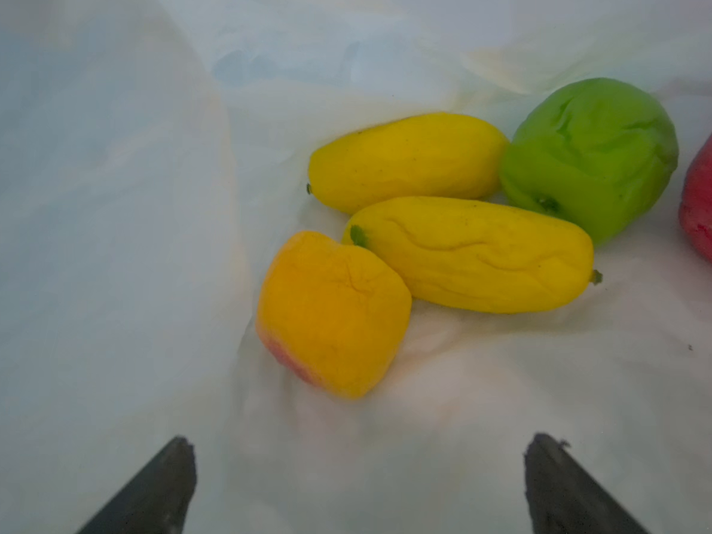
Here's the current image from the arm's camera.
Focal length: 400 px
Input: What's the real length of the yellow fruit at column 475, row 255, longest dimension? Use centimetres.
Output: 11.7
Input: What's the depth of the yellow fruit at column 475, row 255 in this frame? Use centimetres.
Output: 18.2
